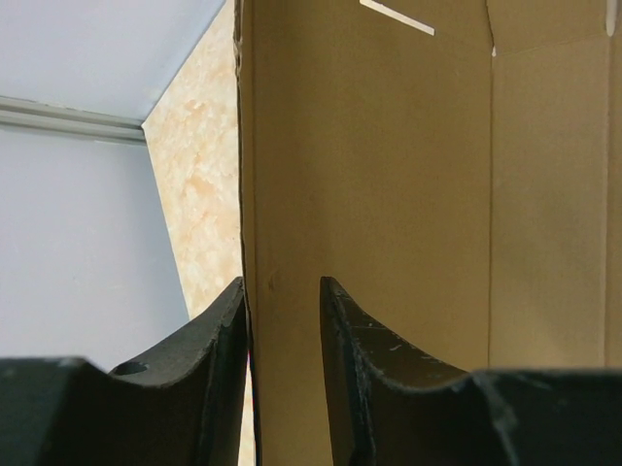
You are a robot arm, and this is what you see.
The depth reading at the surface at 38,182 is 53.8 cm.
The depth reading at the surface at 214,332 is 9.2 cm.
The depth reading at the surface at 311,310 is 16.2 cm.
